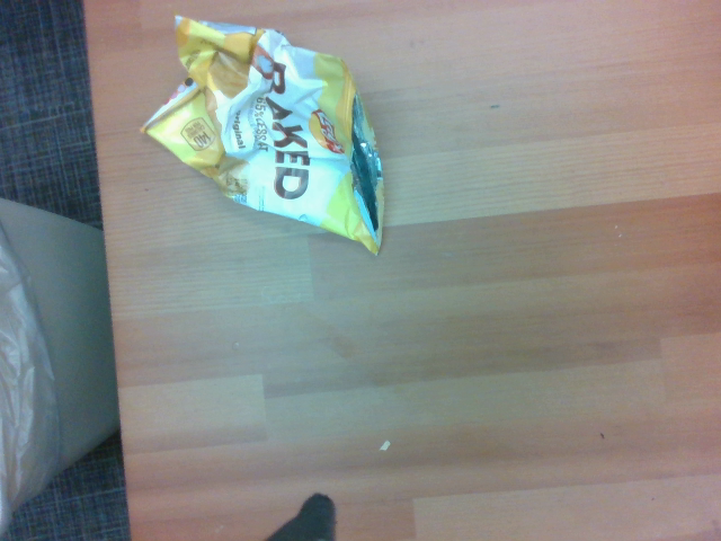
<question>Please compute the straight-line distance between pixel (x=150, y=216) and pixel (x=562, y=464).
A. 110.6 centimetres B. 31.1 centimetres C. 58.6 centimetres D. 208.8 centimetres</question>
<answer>B</answer>
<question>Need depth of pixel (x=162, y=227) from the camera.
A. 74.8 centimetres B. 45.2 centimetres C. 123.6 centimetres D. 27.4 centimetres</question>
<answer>B</answer>
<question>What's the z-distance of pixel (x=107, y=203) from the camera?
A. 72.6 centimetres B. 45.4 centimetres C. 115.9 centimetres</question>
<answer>B</answer>
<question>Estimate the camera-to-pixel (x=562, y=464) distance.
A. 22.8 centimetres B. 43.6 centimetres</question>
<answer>B</answer>
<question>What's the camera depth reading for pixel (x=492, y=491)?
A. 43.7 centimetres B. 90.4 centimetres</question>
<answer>A</answer>
